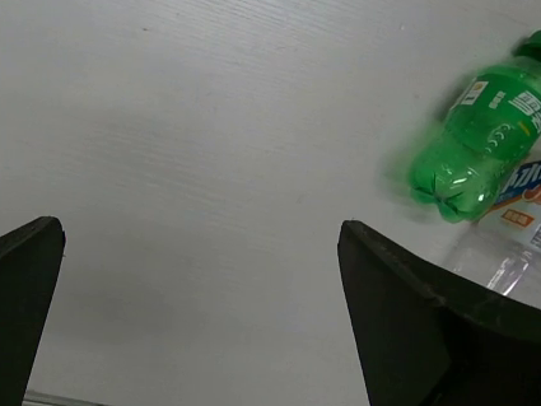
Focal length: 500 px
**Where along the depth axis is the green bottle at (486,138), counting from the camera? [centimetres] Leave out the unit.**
34

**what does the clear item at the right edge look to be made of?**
clear plastic

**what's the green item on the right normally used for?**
holding a drink

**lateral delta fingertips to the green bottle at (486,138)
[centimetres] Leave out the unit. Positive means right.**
19

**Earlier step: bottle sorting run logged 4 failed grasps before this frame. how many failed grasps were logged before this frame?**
There were 4 failed grasps logged.

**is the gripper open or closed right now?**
open

